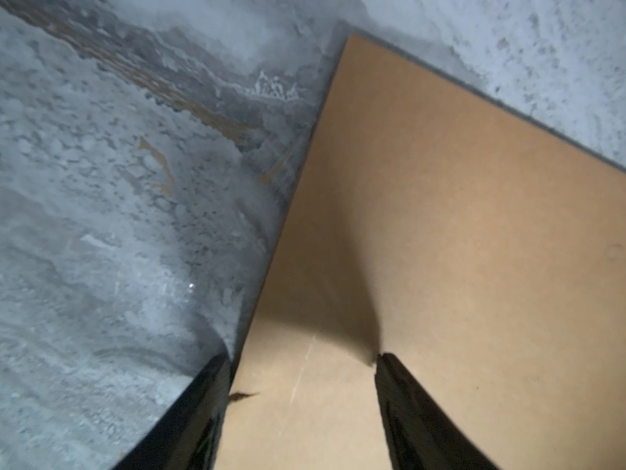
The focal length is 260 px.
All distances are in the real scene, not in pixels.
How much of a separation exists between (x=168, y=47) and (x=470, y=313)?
0.119 metres

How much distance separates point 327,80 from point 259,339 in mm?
77

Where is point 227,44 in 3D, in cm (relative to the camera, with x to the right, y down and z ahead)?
(-2.1, -4.4, 6.2)

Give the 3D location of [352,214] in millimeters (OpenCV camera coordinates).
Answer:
(11, -6, 78)

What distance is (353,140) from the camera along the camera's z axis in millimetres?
72

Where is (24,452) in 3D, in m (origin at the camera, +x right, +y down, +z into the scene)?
(-0.100, 0.070, 0.091)

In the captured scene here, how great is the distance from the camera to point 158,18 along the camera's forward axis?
0.058m

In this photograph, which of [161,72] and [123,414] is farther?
[123,414]

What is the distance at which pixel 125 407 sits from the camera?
91mm

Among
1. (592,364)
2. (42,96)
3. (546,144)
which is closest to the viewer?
(42,96)

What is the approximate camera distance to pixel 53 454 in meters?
0.093

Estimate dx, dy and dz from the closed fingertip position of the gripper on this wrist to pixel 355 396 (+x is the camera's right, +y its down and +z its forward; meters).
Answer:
(0.019, 0.010, 0.004)

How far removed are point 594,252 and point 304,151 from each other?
0.106 metres

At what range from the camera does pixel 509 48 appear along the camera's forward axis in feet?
0.232

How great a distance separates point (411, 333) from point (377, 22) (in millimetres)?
90

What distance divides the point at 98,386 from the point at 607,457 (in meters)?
0.219

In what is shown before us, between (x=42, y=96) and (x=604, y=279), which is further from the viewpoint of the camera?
(x=604, y=279)

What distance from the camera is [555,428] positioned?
0.397 ft

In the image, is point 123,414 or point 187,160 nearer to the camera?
point 187,160

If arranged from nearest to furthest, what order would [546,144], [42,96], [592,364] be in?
1. [42,96]
2. [546,144]
3. [592,364]

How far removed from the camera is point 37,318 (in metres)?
0.077

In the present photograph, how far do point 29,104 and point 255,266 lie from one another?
0.067 metres

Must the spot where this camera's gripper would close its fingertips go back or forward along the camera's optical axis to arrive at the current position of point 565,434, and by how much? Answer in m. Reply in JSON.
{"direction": "forward", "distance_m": 0.026}

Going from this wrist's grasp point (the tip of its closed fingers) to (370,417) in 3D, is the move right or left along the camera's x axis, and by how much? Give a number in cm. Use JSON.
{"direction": "right", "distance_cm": 2.5}

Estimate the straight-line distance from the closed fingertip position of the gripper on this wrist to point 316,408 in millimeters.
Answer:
15

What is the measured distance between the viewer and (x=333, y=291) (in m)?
0.086

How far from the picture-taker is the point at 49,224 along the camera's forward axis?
0.227 feet
